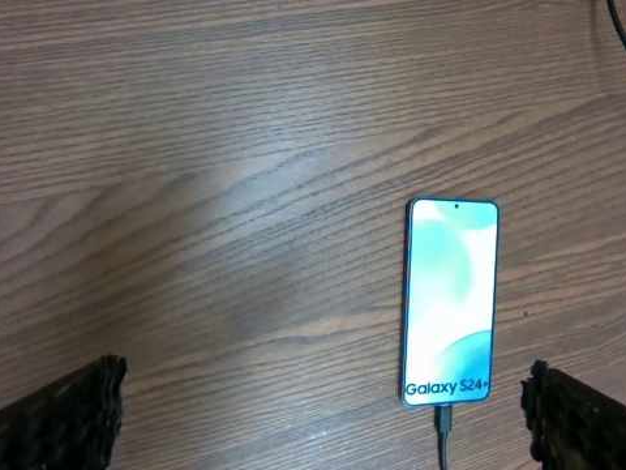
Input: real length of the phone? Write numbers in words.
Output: sixteen centimetres
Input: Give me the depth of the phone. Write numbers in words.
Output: thirty-two centimetres
